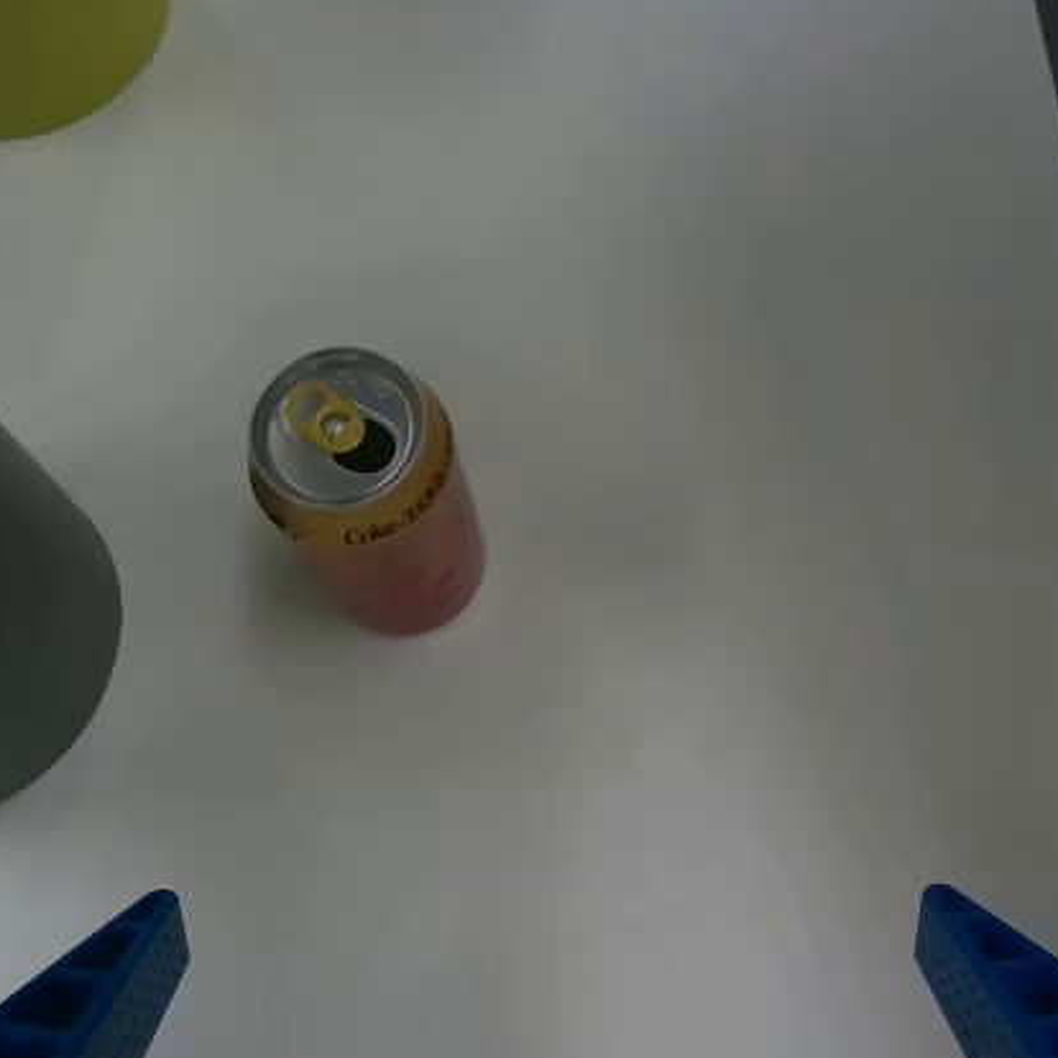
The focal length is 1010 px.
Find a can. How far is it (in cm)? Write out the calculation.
Location: (371, 481)
Edges: (298, 547), (450, 431)
Size in the image = √((450 − 298)² + (547 − 431)²) = 191 px
True size ≈ 6.0 cm
Distance from the camera = focal length × true size / size in the image = 1010 × 6.0 / 191 = 31.7 cm
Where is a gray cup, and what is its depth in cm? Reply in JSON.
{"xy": [31, 601], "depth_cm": 34.9}
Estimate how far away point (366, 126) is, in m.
0.493
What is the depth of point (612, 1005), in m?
0.378
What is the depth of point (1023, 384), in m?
0.446
